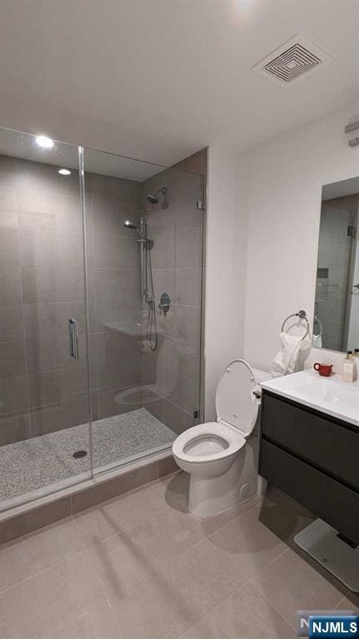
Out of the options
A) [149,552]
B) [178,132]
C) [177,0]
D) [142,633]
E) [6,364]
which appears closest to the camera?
[177,0]

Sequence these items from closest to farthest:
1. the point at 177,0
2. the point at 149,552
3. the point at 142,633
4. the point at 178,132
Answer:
1. the point at 177,0
2. the point at 142,633
3. the point at 149,552
4. the point at 178,132

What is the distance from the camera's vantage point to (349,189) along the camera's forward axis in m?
1.75

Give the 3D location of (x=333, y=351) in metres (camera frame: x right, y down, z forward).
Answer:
(0.94, 0.20, 1.89)

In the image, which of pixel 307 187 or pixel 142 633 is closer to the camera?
pixel 142 633

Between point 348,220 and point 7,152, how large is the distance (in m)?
2.39

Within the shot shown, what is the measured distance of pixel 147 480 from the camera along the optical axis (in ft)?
7.31

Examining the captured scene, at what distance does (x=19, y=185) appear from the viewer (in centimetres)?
240

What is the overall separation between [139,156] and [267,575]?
9.36 ft

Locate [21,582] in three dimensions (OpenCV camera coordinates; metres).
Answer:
(-0.78, 1.29, 1.52)

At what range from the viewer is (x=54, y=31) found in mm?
1229

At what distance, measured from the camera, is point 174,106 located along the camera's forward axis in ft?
5.72

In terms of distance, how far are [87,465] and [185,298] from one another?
1.47 m

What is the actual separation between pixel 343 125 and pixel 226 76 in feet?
2.46

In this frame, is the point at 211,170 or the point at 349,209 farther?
the point at 211,170

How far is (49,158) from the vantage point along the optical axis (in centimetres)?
234

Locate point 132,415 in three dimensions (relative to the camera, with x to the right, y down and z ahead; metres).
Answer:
(-0.45, 0.92, 2.96)

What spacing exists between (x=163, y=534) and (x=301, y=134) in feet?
8.49

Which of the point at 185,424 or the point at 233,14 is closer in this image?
the point at 233,14

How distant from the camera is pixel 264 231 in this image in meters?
2.29

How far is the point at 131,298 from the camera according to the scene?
2824mm

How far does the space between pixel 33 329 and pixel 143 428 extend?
1295 millimetres

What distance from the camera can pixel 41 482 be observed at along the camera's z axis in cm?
207
